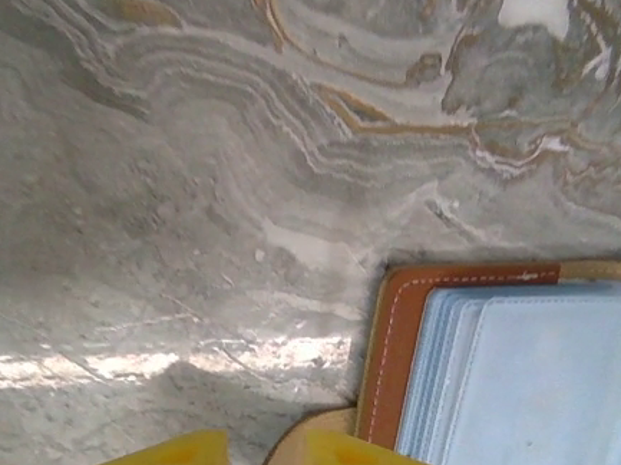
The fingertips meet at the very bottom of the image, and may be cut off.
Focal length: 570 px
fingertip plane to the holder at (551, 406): 0.059 m.
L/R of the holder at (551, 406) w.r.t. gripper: Right.
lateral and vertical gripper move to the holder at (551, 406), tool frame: Right: 0.083 m, then down: 0.039 m.
